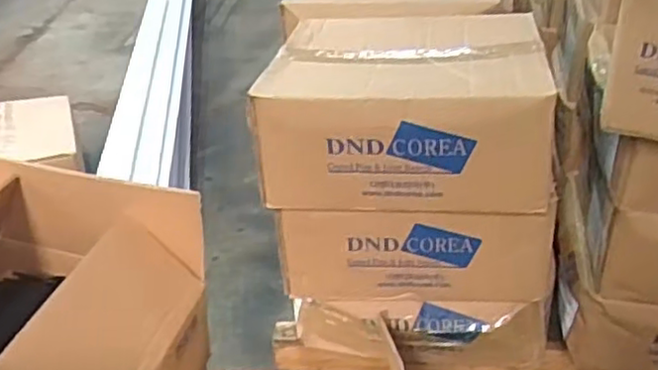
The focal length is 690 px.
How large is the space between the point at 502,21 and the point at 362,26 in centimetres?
18.0

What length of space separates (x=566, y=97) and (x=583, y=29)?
110 millimetres

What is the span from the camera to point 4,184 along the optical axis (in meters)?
0.86

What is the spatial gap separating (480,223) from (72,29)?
1963mm

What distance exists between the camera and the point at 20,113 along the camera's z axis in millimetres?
1526

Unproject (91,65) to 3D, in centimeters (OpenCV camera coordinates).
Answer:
(-69.5, -34.9, 205.8)

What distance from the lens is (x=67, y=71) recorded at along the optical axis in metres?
2.04

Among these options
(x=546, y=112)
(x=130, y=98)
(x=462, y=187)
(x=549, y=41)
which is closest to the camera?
(x=546, y=112)

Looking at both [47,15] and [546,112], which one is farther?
[47,15]

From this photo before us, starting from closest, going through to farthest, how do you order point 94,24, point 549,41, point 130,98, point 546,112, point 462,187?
point 546,112, point 462,187, point 549,41, point 130,98, point 94,24

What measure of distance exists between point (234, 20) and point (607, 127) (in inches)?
78.19

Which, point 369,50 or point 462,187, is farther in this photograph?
point 369,50

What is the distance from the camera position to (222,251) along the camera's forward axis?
1.35m

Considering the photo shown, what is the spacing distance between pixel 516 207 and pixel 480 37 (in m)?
0.23

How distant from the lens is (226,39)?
2.27 metres

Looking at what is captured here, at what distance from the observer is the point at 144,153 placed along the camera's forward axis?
129.9 cm

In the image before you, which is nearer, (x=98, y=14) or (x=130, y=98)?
(x=130, y=98)

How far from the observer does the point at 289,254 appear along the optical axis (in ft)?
2.67

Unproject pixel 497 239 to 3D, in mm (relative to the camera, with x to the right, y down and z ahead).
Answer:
(188, 61, 762)

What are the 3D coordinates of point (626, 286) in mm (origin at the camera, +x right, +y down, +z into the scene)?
(345, 117, 789)

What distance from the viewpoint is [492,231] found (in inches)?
29.76

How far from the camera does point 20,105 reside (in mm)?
1553

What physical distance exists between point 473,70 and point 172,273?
1.379ft
